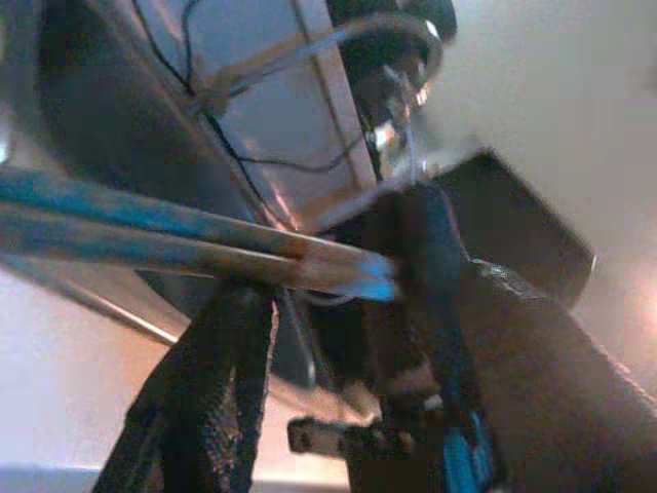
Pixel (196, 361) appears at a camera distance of 67 mm.
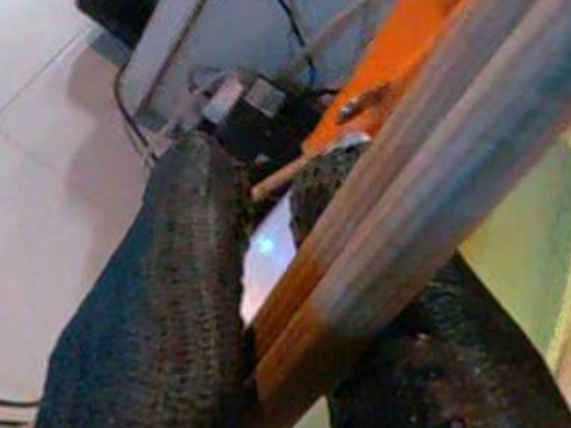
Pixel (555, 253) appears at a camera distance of 227 mm.
